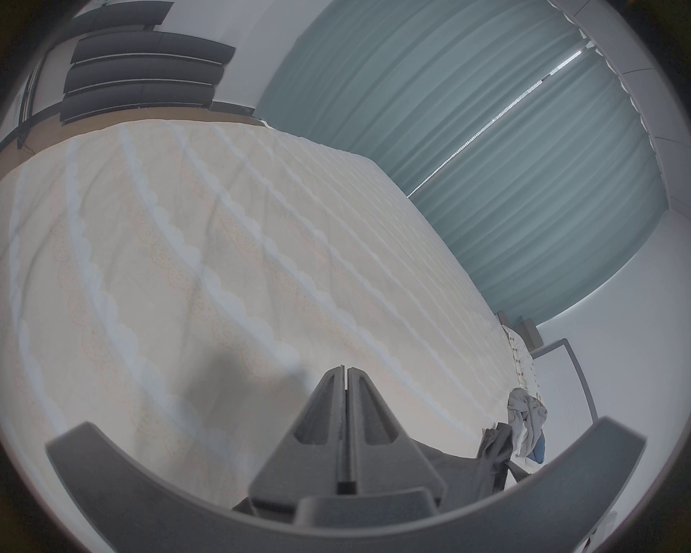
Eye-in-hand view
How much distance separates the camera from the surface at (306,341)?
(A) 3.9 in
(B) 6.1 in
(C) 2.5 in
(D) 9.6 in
(B) 6.1 in
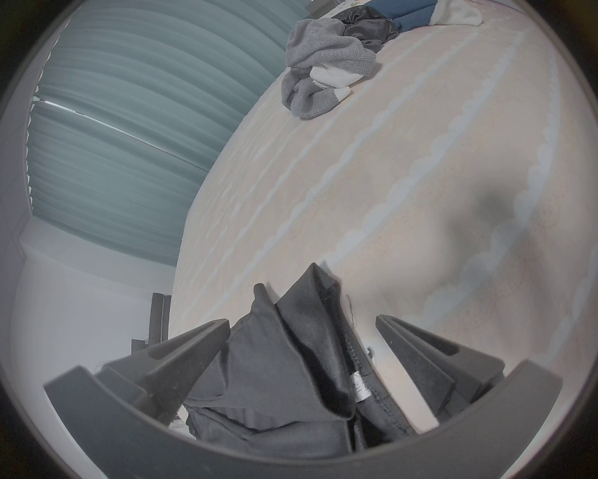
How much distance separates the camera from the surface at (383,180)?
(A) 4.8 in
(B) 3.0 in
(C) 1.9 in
(A) 4.8 in
